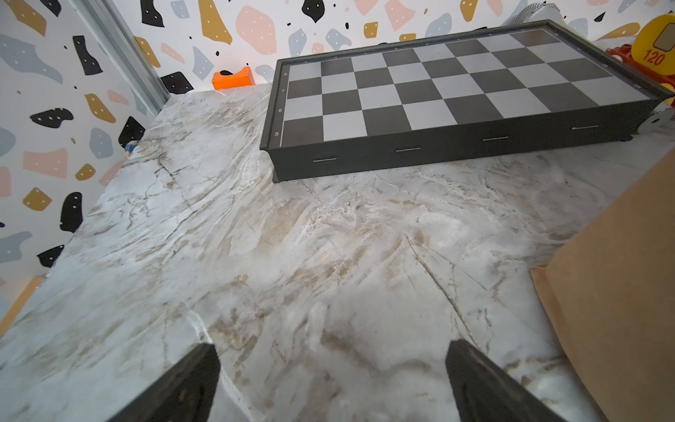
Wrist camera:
The camera is separated from the surface at x=499, y=281 by 16.7 centimeters.
Out of the surface at x=555, y=24 and the surface at x=72, y=383, the one further from the camera is the surface at x=555, y=24.
Of the pair the surface at x=443, y=408 and the surface at x=559, y=191, the one farther out is the surface at x=559, y=191.
Between the surface at x=443, y=408 and the surface at x=499, y=281, the distance is 8.8 centimeters.
From the lens, the surface at x=249, y=151 is about 27.7 centimeters away.
Straight-line distance, the surface at x=559, y=191 to the surface at x=494, y=83: 11.4 centimeters.
In the real scene, the surface at x=555, y=24 and the surface at x=249, y=151 are separated by 40.2 centimeters, point to point.
